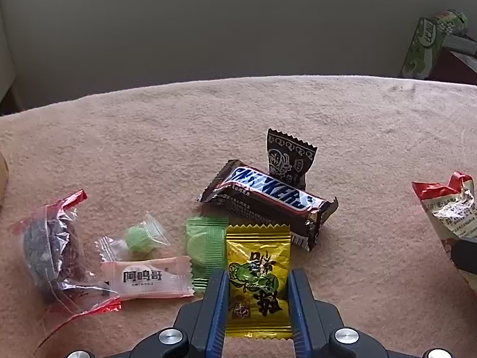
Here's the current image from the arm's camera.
A point one quarter of the way from the pink-white packet at pixel [147, 278] toward the dark brown packet at pixel [289, 161] lies on which side of the pink-white packet at pixel [147, 278], right or left?
Answer: right
A curtain drawn sideways across the camera's view hides the yellow candy packet at pixel [259, 279] sooner than the small green candy at pixel [139, 240]. Was it drawn from the right or left?
Answer: right
With a barrier placed midway between the green packet at pixel [207, 249] and the dark brown packet at pixel [289, 161], which side of it in the image, right or left, would the arm reach to grab the green packet at pixel [207, 249]?
Answer: left
If the yellow candy packet at pixel [259, 279] and the small green candy at pixel [139, 240] were accidentally swapped, on which side of the yellow candy packet at pixel [259, 279] would the small green candy at pixel [139, 240] then be, right or left?
Answer: right
On which side should I place a label so it sits over the green carton at pixel [430, 46], right or left?
Answer: right
